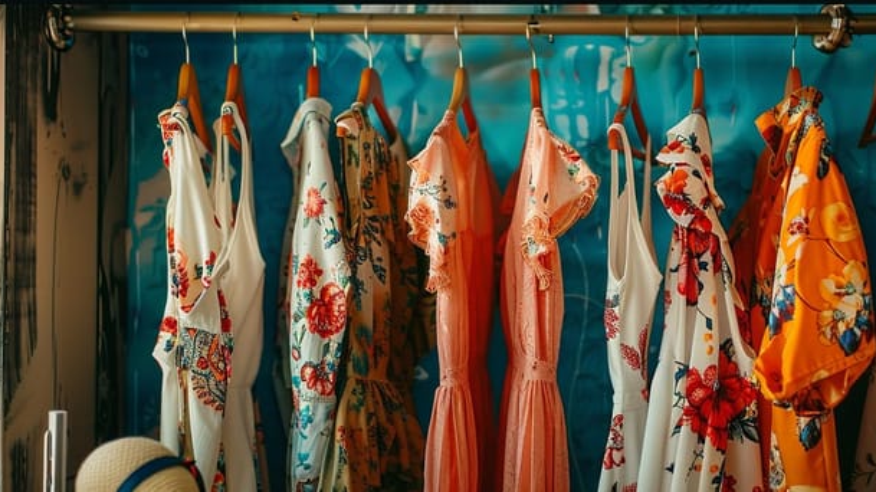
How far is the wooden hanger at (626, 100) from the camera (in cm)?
143.8
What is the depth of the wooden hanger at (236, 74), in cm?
143.0
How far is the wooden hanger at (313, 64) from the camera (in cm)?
143.3
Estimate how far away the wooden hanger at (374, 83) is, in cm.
150.4
